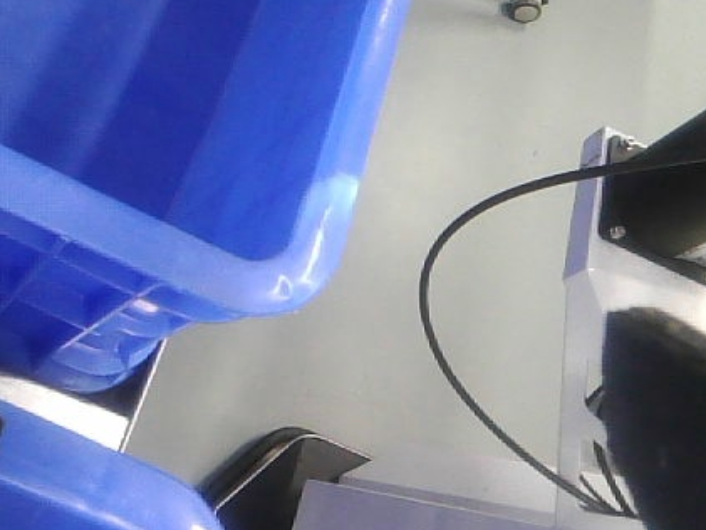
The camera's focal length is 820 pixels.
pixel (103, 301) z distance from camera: 23.4 cm
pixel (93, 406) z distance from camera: 32.4 cm
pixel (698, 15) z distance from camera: 145.1 cm
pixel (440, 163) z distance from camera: 121.5 cm
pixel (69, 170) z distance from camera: 34.6 cm
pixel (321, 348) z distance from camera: 106.1 cm
